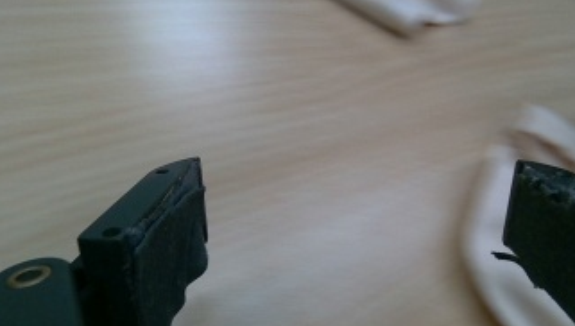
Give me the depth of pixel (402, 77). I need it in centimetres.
21.1
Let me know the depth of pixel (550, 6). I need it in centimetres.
30.0
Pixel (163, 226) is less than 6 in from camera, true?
yep
